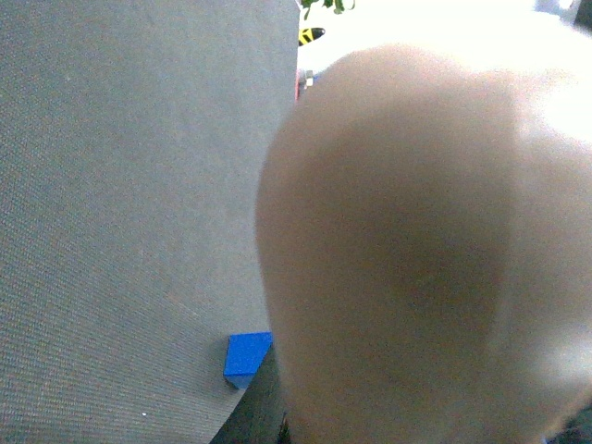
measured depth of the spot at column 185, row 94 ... 37.3 cm.
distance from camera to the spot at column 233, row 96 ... 50.1 cm.
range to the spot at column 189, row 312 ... 32.0 cm.
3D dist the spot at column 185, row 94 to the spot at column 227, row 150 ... 9.1 cm.
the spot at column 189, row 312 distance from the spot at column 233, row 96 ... 31.0 cm.
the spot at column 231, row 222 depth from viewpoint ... 43.1 cm.
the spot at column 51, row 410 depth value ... 19.2 cm.
